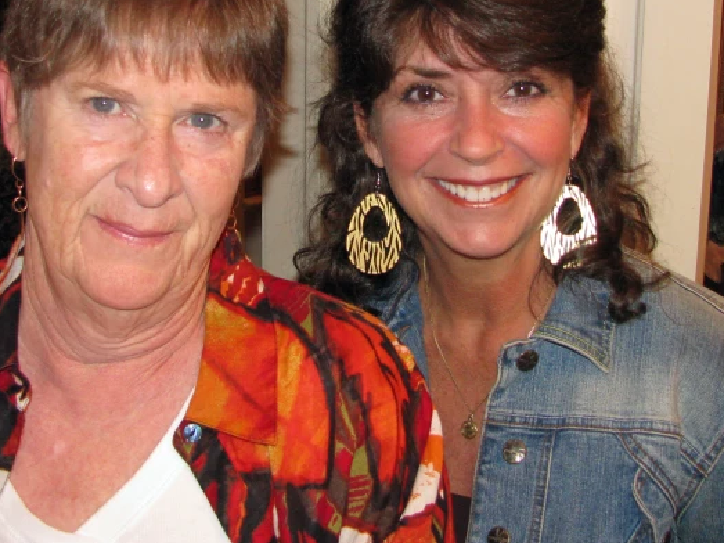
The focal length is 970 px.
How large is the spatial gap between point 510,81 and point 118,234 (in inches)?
21.7

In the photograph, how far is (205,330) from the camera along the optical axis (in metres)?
1.23

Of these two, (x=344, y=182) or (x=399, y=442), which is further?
(x=344, y=182)

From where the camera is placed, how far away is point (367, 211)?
1.52 m

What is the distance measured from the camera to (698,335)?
1.37 metres

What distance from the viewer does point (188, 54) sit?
104 centimetres

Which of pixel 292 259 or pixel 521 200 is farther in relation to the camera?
pixel 292 259

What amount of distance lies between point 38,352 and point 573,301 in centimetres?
75

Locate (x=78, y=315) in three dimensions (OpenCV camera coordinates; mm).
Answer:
(-345, 53, 1167)

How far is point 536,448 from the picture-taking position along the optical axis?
1.38 m

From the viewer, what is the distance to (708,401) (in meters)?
1.33

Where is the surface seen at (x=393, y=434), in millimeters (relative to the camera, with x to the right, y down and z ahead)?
(37, 194, 1173)

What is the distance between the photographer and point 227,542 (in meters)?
1.14

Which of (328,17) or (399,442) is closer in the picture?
(399,442)

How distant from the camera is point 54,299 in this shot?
118 centimetres

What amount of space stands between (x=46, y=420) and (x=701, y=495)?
856 mm

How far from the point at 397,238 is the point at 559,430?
38cm

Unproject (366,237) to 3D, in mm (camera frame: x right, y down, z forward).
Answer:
(6, -53, 1525)

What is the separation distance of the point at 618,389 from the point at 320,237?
0.54m

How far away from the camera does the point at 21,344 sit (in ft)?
4.03

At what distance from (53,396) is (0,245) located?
330cm

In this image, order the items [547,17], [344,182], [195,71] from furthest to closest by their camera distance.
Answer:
[344,182] → [547,17] → [195,71]

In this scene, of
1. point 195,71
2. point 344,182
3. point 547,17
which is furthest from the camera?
point 344,182
